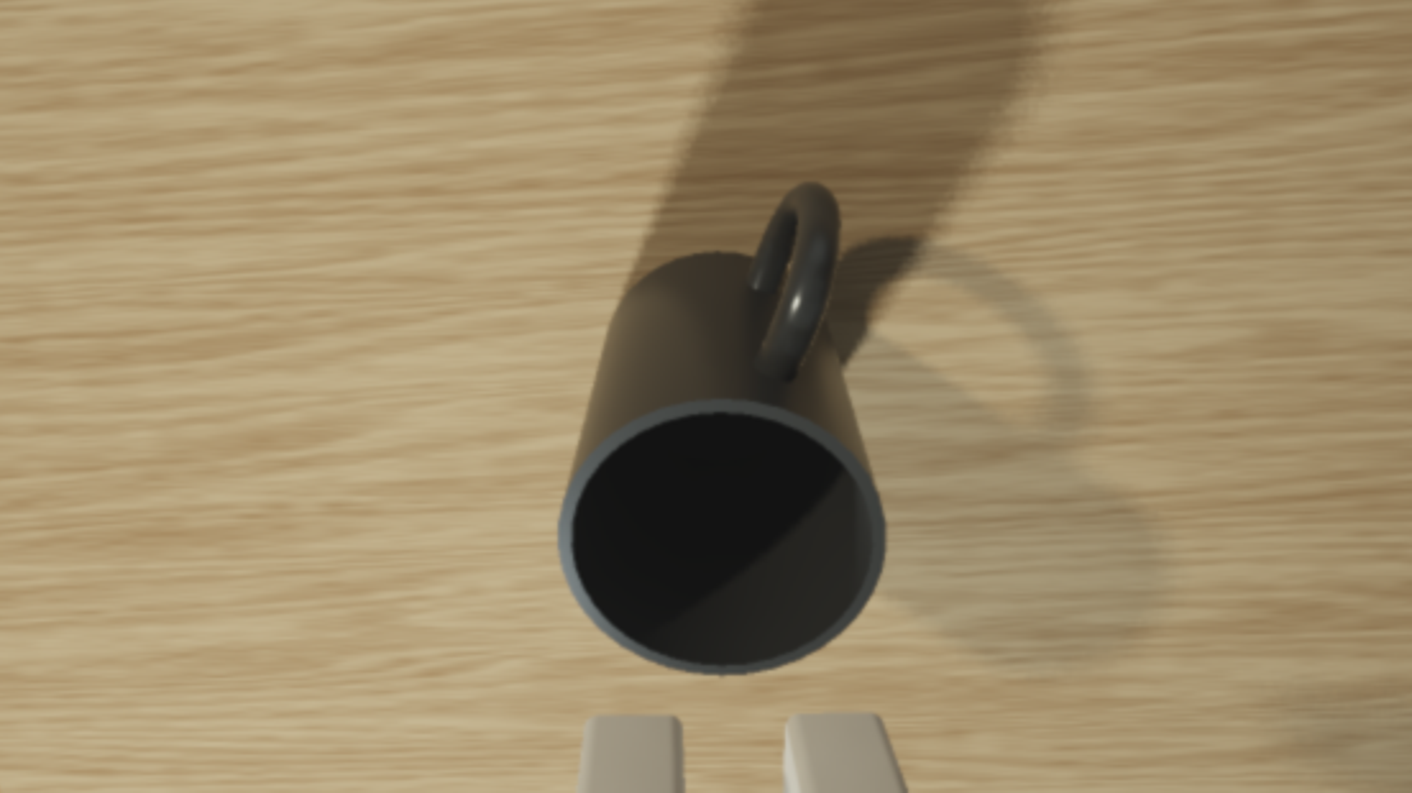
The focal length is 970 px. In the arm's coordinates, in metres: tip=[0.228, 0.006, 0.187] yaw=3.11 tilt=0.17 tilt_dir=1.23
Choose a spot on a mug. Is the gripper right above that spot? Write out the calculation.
Mug: pixel (725, 492)
Spot straight below the gripper: (720, 312)
Error right in the picture ≈ 0.003 m
Error up in the picture ≈ -0.050 m
Picture right, in the arm's axes = (cos(yaw), sin(yaw)) = (cos(3.11), sin(3.11)) = (-1.000, 0.032)
Picture up, in the arm's axes = (-sin(yaw), cos(yaw)) = (-0.032, -1.000)
Move = error right × picture right + error up × picture up = 0.003 × (-1.000, 0.032) + (-0.050) × (-0.032, -1.000) = (-0.001, 0.050) m
Target = tip + move = (0.228, 0.006) + (-0.001, 0.050) = (0.227, 0.056) m
Length of the move = √((-0.001)² + 0.050²) = 0.050 m
Lined up (within 0.02 m)? 0.050 ≥ 0.02, so no
